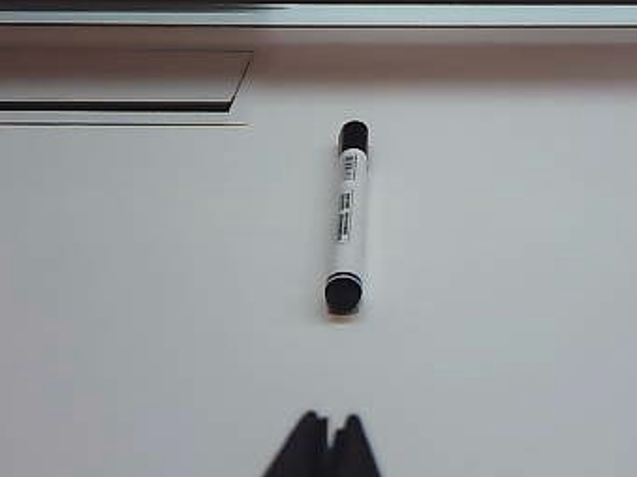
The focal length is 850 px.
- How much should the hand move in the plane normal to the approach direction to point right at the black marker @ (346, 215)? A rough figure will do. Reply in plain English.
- To line the gripper up with the black marker @ (346, 215) in its own frame, it should move 0.03 m to the left and 0.16 m down.
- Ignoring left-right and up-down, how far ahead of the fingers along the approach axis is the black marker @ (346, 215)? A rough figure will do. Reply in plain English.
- The approach depth from the fingertips to the black marker @ (346, 215) is about 0.25 m.
